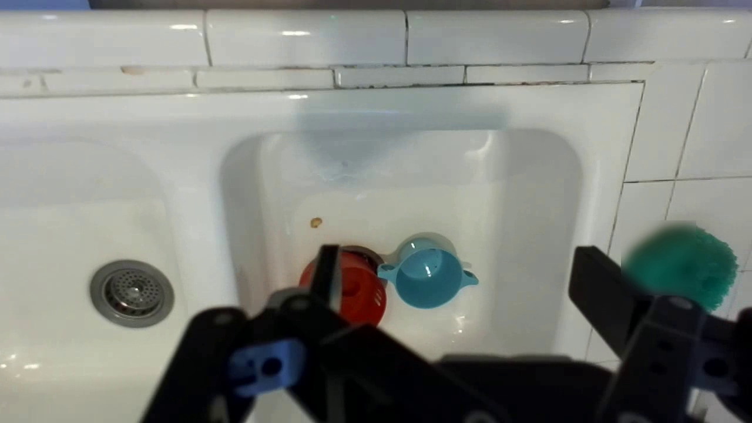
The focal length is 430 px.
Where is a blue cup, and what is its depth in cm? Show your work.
Pixel: (429, 278)
Edges: (400, 249), (450, 299)
Span in the image = √((450 - 400)² + (299 - 249)²) = 71 px
Real span ≈ 10.2 cm
Depth = focal length · real span / span in the image = 430 · 10.2 / 71 = 61.8 cm
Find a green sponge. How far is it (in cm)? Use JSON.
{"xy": [680, 263], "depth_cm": 41.7}
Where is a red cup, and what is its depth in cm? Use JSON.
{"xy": [364, 294], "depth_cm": 65.0}
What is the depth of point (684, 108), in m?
0.403
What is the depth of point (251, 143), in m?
0.394
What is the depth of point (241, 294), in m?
0.472
